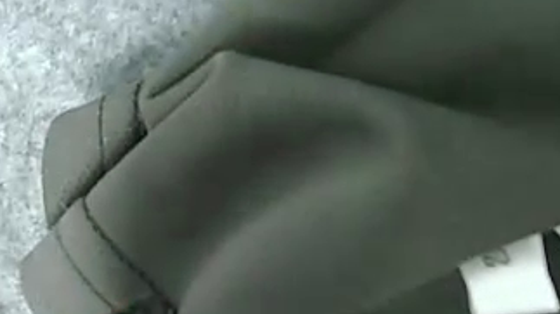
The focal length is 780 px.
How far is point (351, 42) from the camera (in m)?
0.141
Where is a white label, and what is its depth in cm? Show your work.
Location: (510, 280)
Opposite edges: (467, 293), (547, 273)
Apparent size = √((547 − 467)² + (293 − 273)²) = 82 px
Actual size ≈ 1.4 cm
Distance = focal length × actual size ÷ apparent size = 780 × 1.4 ÷ 82 = 13.3 cm
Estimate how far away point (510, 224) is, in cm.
13.2
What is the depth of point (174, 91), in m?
0.144
